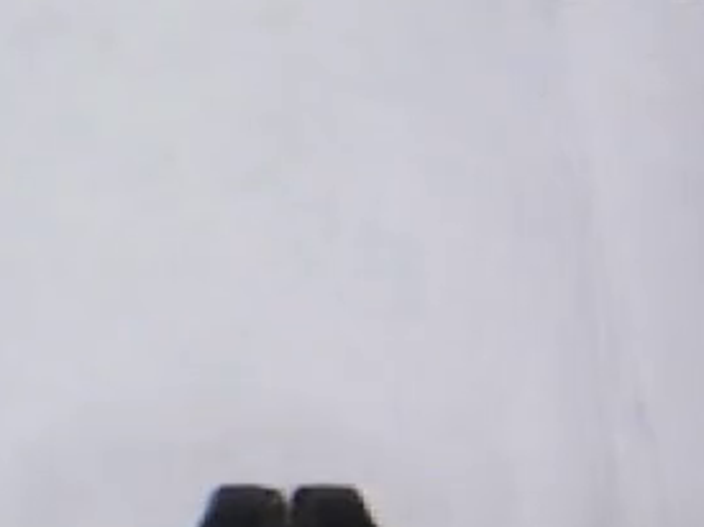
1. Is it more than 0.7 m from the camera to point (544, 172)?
No.
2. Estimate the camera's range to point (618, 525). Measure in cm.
30.5
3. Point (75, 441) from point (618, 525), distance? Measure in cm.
12.8
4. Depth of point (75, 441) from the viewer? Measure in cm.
28.7
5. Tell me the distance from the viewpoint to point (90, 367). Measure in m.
0.304
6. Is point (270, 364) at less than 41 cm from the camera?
Yes.
